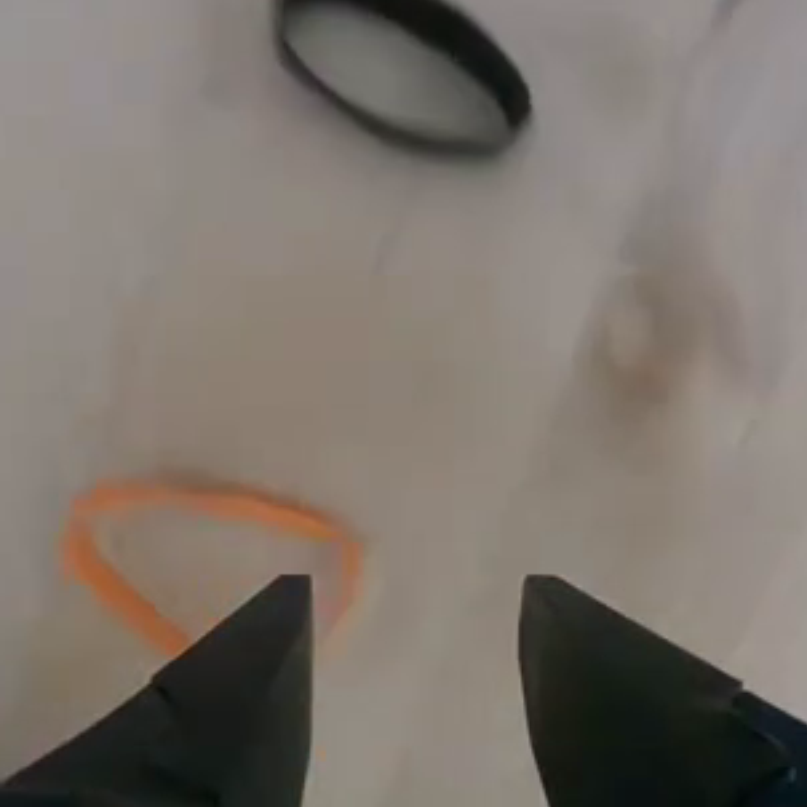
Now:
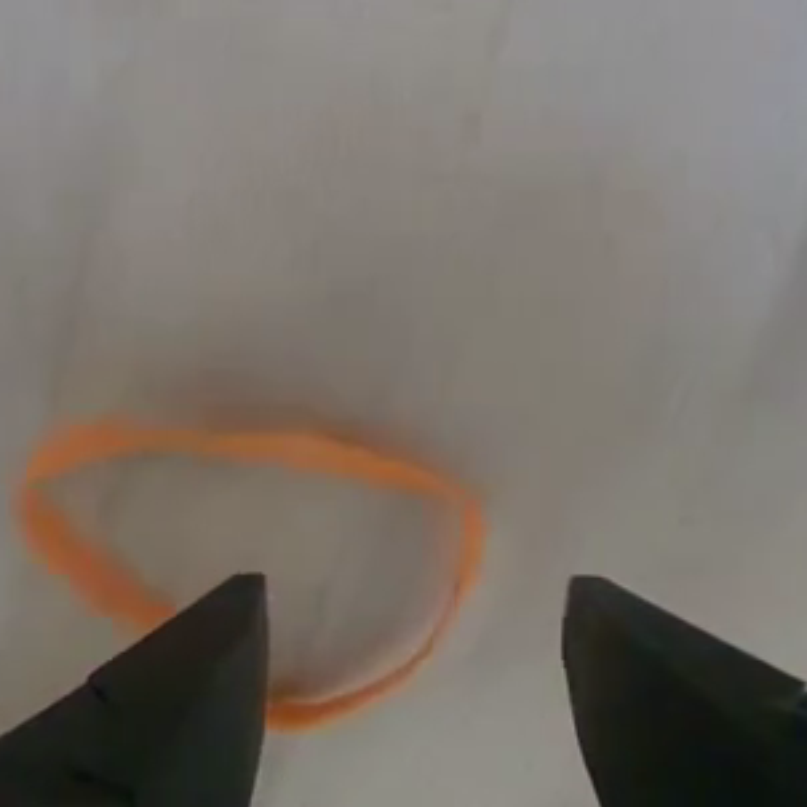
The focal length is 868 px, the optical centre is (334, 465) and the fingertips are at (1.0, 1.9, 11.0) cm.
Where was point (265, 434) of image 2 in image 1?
[225, 499]
